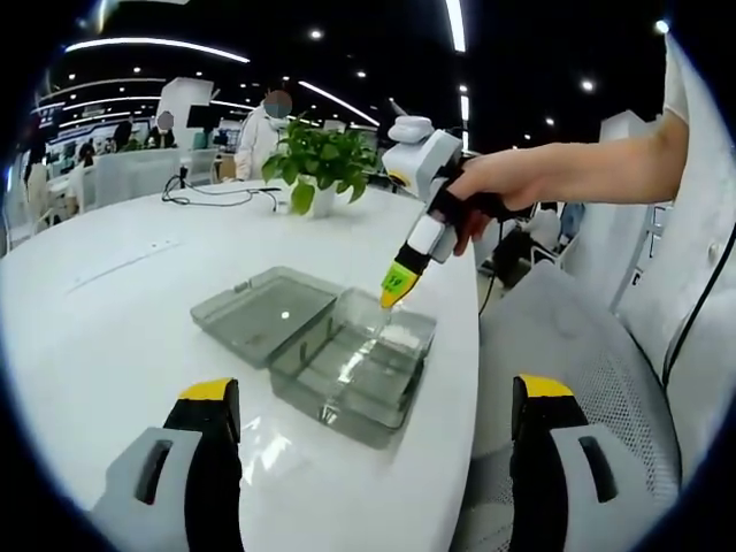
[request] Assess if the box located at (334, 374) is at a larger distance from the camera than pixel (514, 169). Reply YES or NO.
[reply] YES.
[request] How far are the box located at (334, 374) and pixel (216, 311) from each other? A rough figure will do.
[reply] 14 cm.
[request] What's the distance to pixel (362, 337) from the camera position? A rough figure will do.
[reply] 29 cm.
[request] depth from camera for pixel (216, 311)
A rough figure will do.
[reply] 22 cm.
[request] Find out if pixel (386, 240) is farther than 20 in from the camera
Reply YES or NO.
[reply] YES.
